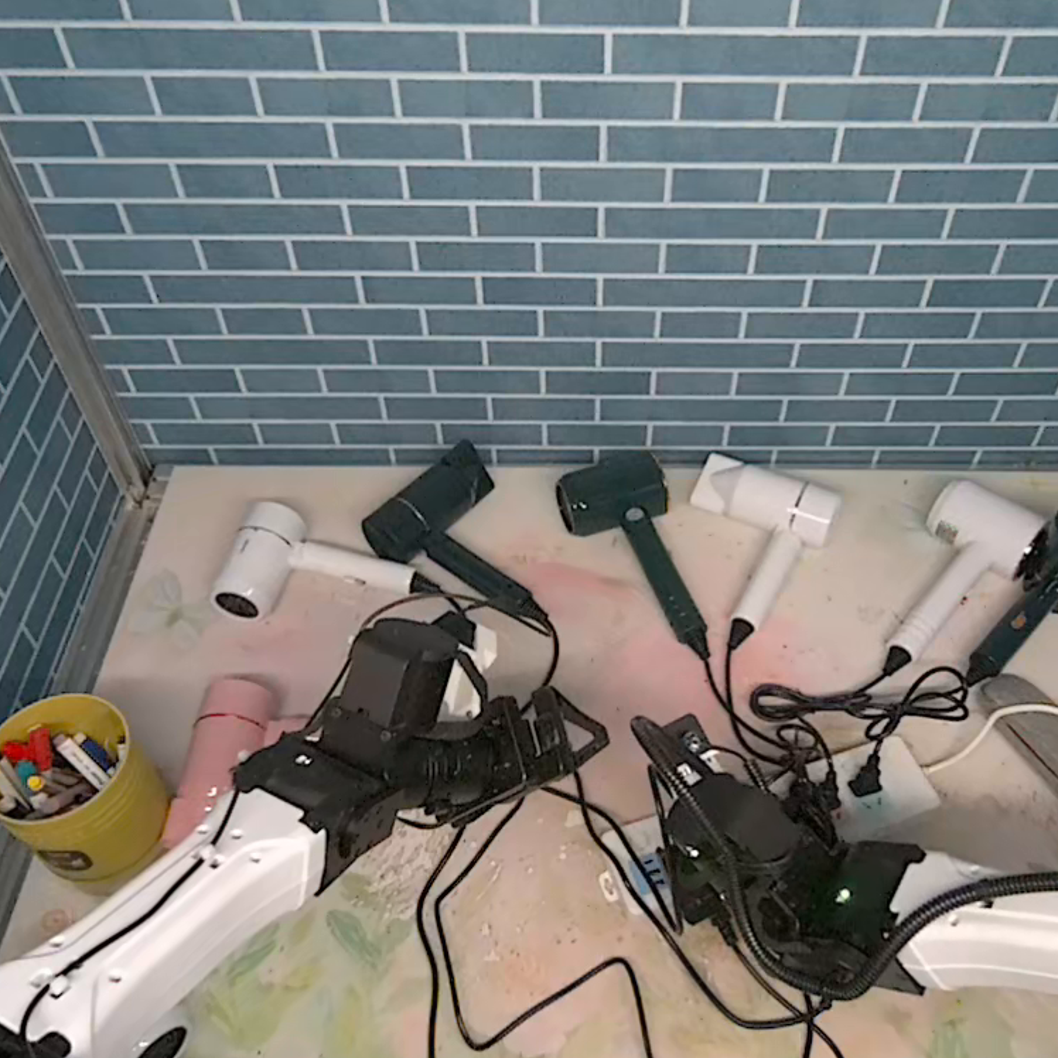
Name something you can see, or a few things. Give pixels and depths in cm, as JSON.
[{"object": "white hair dryer", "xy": [263, 549], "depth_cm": 109.3}, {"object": "dark green dryer angled nozzle", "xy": [416, 522], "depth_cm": 111.4}]
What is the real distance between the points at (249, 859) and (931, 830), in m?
0.64
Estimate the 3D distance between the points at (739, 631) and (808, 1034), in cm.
39.0
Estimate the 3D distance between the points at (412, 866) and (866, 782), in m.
0.41
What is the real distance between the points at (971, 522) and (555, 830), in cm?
56.0
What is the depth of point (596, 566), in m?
1.14
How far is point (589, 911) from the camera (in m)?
0.90
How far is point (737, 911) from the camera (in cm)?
64.6
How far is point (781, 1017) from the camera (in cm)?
83.6
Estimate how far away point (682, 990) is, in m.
0.86
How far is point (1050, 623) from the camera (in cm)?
107.5
